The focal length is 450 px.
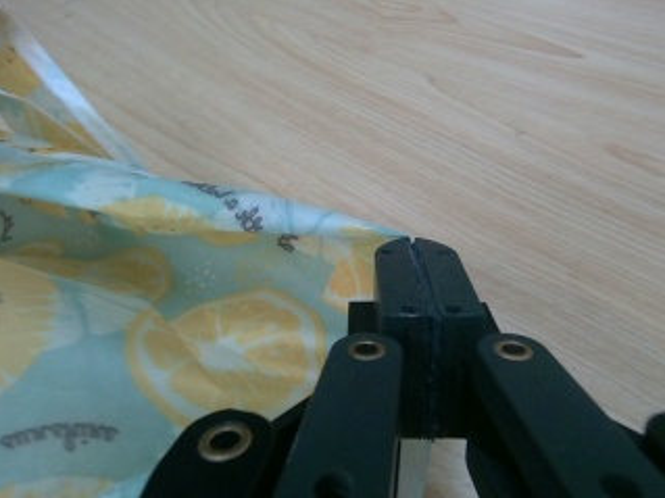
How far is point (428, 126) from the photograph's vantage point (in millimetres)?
203

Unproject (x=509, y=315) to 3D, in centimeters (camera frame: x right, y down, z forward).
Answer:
(5.9, 2.2, 14.5)

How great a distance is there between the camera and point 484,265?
0.158 meters

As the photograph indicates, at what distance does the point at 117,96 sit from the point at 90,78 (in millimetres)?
31

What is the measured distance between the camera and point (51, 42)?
12.30 inches

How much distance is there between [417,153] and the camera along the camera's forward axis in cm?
19.5

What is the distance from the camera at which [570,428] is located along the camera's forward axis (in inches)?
2.02

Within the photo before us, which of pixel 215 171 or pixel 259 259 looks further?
pixel 215 171

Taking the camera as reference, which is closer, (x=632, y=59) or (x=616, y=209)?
(x=616, y=209)

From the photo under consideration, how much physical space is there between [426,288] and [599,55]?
193mm

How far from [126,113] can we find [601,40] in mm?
251

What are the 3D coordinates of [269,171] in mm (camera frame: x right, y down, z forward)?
(-27, -35, 207)

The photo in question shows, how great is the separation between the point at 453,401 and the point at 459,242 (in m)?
0.094

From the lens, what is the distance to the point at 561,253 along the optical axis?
0.506ft

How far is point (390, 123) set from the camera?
0.209 m

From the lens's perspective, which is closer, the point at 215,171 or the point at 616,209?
the point at 616,209

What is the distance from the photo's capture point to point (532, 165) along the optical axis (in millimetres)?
179
